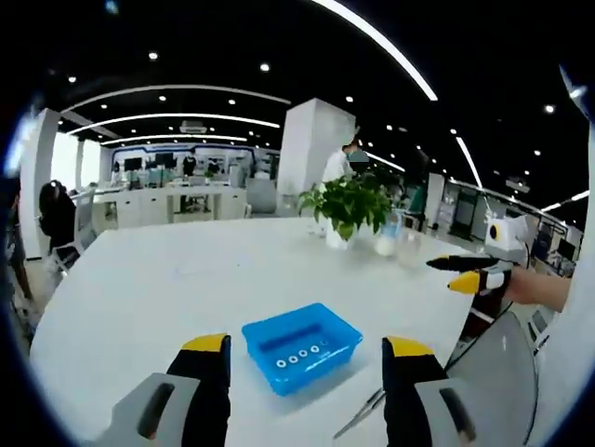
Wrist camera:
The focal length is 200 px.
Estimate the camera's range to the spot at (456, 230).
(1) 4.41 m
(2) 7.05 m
1

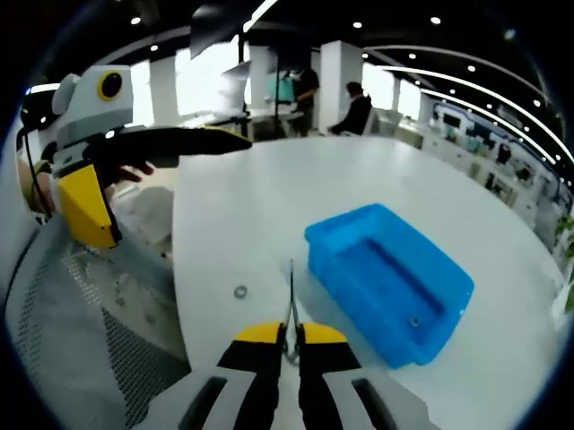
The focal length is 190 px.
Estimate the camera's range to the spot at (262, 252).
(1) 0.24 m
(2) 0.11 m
1

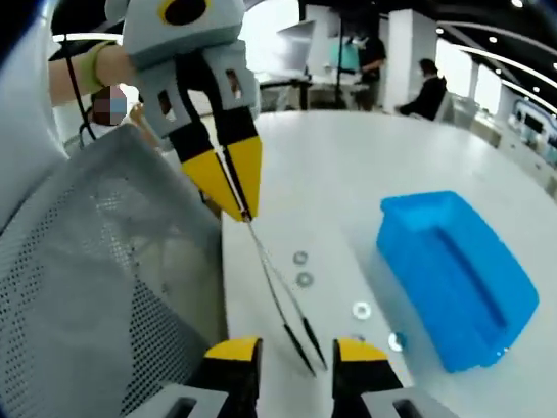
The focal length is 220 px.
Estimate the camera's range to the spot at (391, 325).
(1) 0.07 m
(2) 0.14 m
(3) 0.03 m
2

